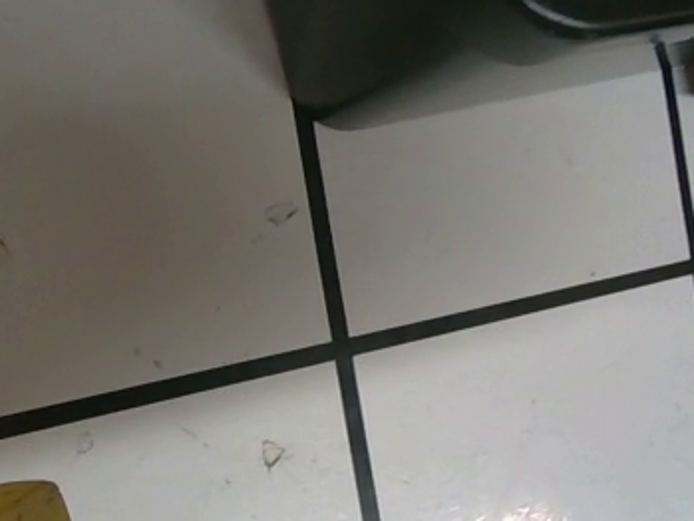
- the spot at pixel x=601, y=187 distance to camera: 190 mm
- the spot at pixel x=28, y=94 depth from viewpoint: 149 mm
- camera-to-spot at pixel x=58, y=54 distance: 150 mm
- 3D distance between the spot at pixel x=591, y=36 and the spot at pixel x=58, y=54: 103 mm
